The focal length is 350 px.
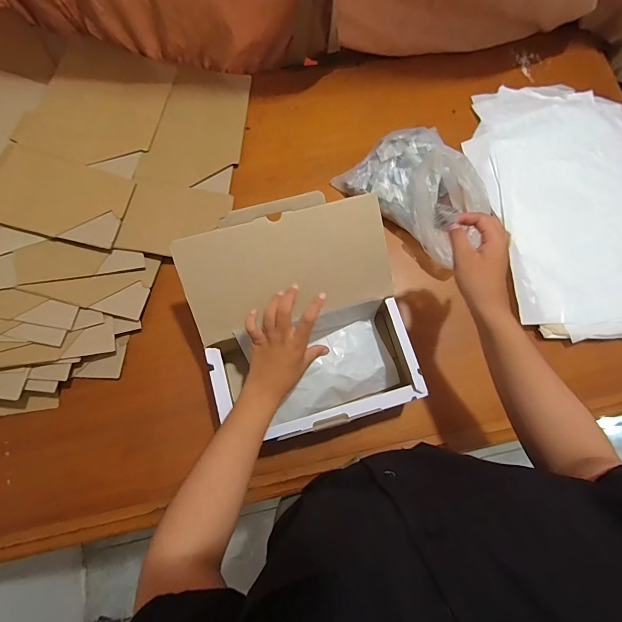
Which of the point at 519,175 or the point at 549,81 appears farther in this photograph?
the point at 549,81

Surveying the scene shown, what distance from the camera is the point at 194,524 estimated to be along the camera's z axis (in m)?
0.33

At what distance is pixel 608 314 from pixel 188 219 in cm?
73.3

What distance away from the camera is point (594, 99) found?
68.3cm

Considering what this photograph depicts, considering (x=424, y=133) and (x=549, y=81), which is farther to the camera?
(x=549, y=81)

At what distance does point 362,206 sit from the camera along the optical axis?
45.6 cm

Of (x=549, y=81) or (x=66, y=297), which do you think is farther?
(x=549, y=81)

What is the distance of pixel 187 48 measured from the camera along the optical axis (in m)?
0.68

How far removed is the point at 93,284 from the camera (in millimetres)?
567

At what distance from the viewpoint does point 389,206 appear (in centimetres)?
60.9

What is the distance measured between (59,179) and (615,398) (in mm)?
1069

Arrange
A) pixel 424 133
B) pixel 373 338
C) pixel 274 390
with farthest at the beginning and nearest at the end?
1. pixel 424 133
2. pixel 373 338
3. pixel 274 390

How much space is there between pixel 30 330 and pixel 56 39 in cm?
52.7

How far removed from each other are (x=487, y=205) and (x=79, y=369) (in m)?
0.72

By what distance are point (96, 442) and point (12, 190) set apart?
1.339 ft

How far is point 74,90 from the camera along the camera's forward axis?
0.62 metres

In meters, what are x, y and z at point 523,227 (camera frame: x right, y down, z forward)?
(0.378, -0.147, 0.610)

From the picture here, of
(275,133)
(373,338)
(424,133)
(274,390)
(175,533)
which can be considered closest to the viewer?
(175,533)

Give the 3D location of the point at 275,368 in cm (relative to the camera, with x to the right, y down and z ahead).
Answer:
(-4.4, 7.2, 44.1)

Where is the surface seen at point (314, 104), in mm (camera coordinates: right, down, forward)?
(9, -412, 698)

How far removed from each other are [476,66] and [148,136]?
2.227ft

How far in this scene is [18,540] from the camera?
523 mm

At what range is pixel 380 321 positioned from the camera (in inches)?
22.28
